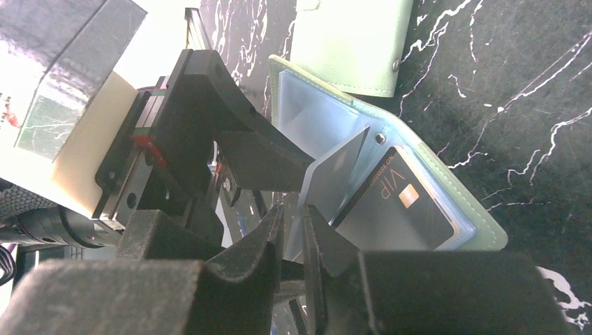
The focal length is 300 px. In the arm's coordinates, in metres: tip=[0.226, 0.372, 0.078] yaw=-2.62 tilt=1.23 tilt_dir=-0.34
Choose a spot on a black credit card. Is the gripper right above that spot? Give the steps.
Black credit card: at (391, 200)
Going straight down, the gripper lands at: (292, 209)
Gap right in the picture ≈ 0.014 m
Gap up in the picture ≈ 0.002 m
Picture right, in the arm's axes = (cos(yaw), sin(yaw)) = (cos(-2.62), sin(-2.62)) = (-0.867, -0.498)
Picture up, in the arm's axes = (-sin(yaw), cos(yaw)) = (0.498, -0.867)
Move = gap right × picture right + gap up × picture up = 0.014 × (-0.867, -0.498) + 0.002 × (0.498, -0.867) = (-0.011, -0.009) m
New position = tip + move = (0.226, 0.372) + (-0.011, -0.009) = (0.215, 0.363) m
Length of the move = √((-0.011)² + (-0.009)²) = 0.014 m
Lined up (within 0.02 m)? 0.014 < 0.02, so yes
